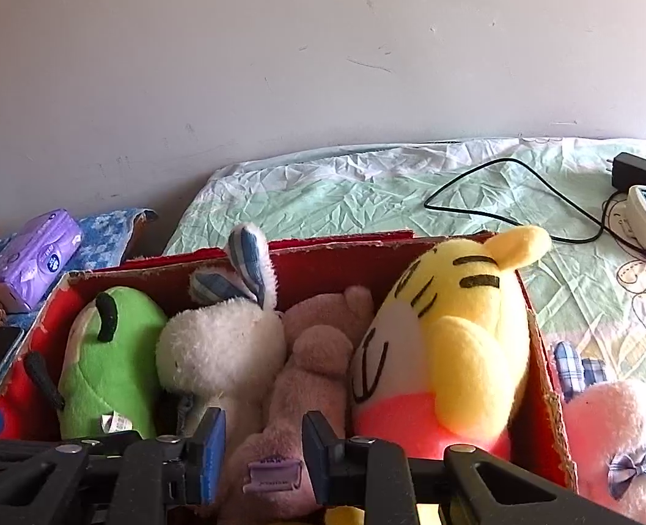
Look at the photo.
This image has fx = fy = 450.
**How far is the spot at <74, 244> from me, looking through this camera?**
about 601 millimeters

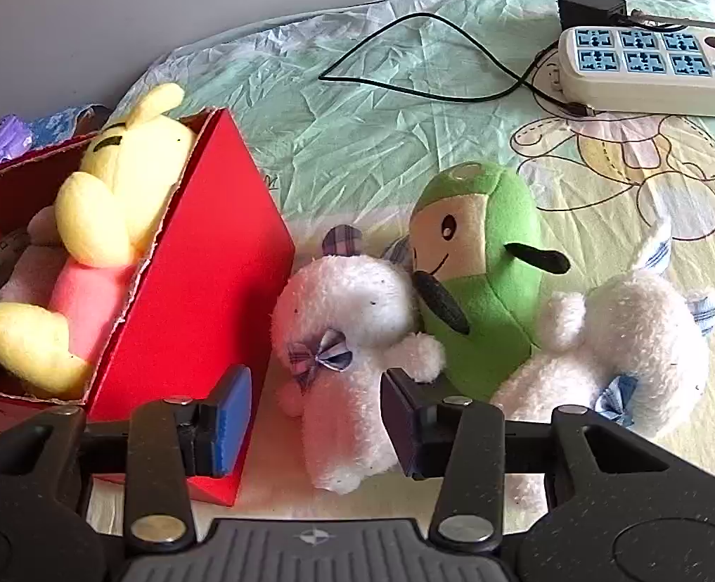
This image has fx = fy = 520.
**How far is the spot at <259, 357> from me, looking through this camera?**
about 319 millimeters

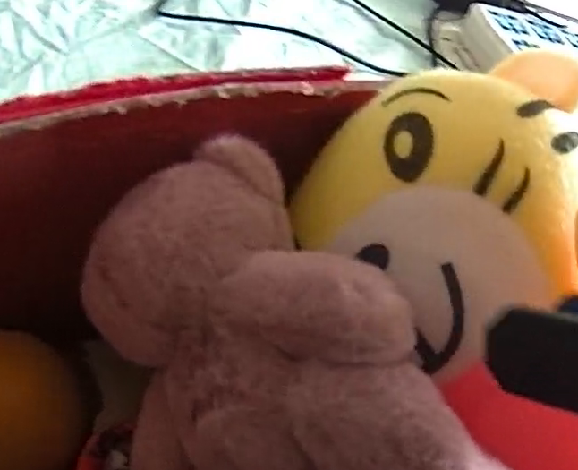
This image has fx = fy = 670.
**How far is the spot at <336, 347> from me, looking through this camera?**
about 151 millimeters

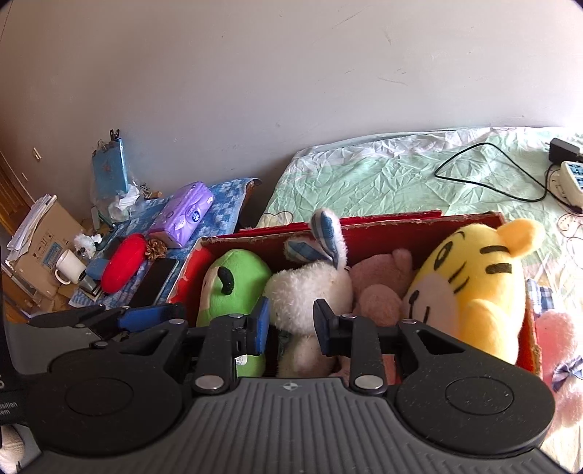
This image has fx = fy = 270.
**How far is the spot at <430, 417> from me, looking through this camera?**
about 41 millimeters

